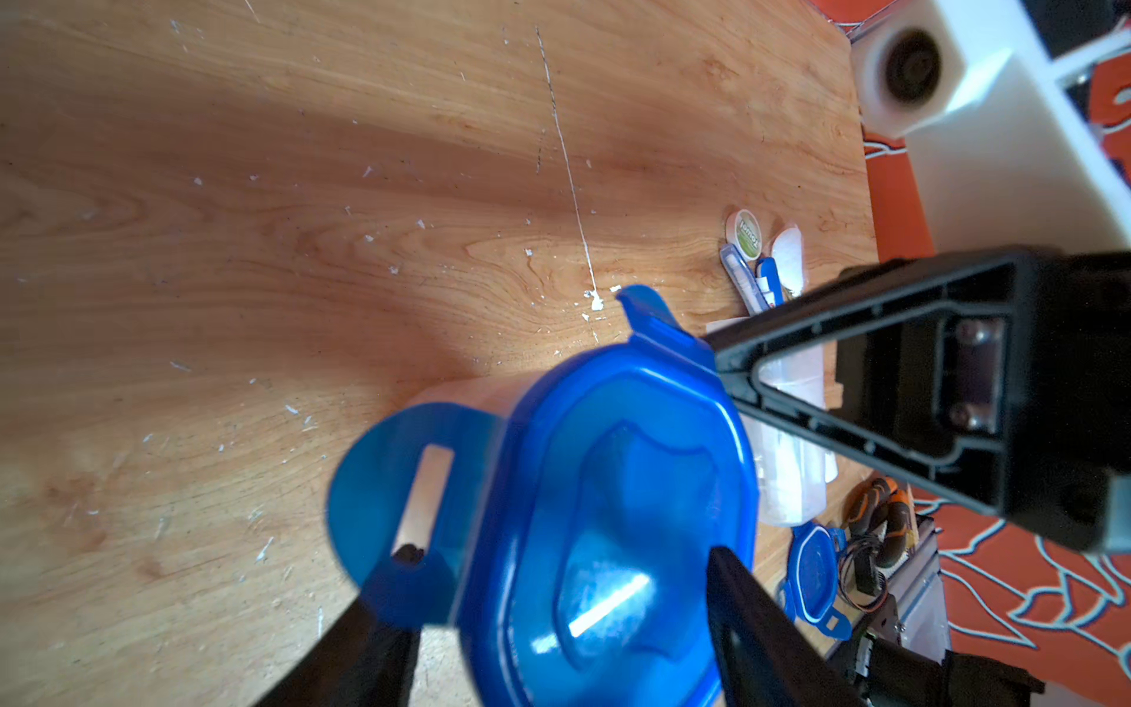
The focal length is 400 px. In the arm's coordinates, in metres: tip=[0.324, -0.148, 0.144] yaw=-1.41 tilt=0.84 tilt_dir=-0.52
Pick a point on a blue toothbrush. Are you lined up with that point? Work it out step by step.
Blue toothbrush: pixel (744, 275)
Where the gripper would land if lowered straight down: (425, 483)
Offset right in the image ≈ 0.264 m
Offset up in the image ≈ 0.143 m
Image right, in the arm's axes = (cos(yaw), sin(yaw)) = (cos(-1.41), sin(-1.41)) = (0.160, -0.987)
Image up, in the arm's axes = (-sin(yaw), cos(yaw)) = (0.987, 0.160)
Move = offset right · image right + offset up · image up = 0.264 · (0.160, -0.987) + 0.143 · (0.987, 0.160) = (0.183, -0.238) m
Goal = tip + move = (0.324, -0.148) + (0.183, -0.238) = (0.507, -0.386) m
Distance to move = √(0.183² + (-0.238)²) = 0.300 m
Lined up (within 0.02 m)? 0.300 ≥ 0.02, so no
